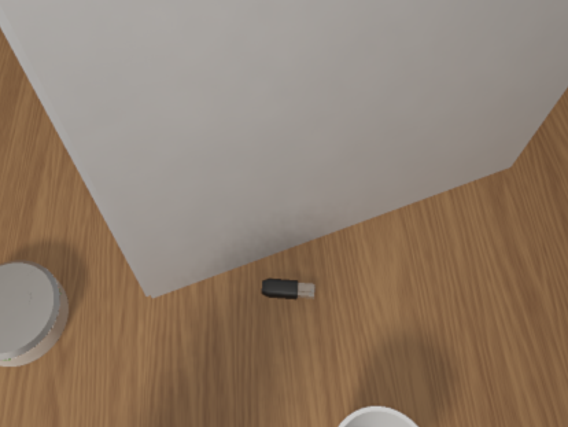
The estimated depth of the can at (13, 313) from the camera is 50 cm.
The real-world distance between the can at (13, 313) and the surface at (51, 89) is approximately 30 cm.
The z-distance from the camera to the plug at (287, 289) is 54 cm.
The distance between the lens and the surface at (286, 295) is 54 cm.
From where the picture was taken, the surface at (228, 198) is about 43 cm away.
